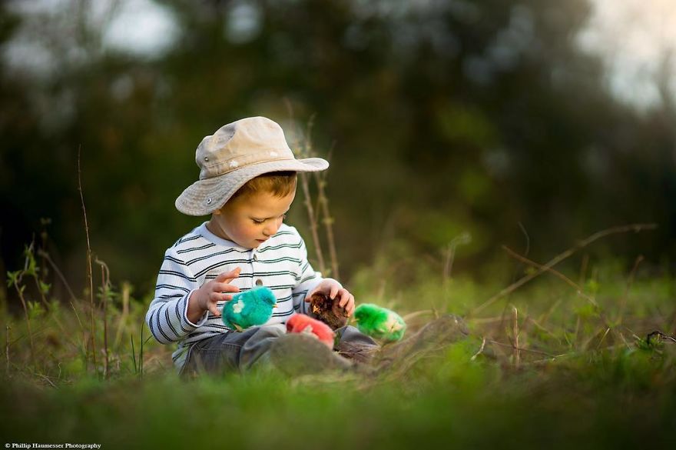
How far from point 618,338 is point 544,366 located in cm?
78

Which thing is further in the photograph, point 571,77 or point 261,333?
point 571,77

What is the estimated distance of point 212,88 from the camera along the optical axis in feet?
35.1

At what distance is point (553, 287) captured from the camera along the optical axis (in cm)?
704

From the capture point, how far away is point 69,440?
6.01 ft

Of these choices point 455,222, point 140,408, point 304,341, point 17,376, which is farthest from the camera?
point 455,222

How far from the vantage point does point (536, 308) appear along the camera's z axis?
200 inches

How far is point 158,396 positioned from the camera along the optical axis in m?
1.92

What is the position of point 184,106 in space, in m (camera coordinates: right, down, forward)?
(-2.19, -1.69, 10.42)

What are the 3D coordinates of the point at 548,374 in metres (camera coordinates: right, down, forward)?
(0.67, 0.48, 2.34)

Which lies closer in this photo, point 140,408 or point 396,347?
point 140,408

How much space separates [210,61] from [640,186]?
6.41m

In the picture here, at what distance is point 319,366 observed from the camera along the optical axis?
2.32 metres

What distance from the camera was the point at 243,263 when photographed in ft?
9.62

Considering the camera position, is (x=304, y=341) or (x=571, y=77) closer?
(x=304, y=341)

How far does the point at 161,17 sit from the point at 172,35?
1.26 feet

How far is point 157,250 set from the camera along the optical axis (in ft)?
31.0

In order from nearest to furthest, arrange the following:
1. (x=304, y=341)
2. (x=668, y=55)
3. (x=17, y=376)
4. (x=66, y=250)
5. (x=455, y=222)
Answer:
1. (x=304, y=341)
2. (x=17, y=376)
3. (x=668, y=55)
4. (x=66, y=250)
5. (x=455, y=222)

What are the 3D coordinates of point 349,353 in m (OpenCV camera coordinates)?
(0.04, 0.48, 2.73)

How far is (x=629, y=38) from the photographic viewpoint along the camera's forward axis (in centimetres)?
883

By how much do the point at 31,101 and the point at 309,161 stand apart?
24.4 feet

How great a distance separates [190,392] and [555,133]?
9934mm

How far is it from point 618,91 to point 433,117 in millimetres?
3040
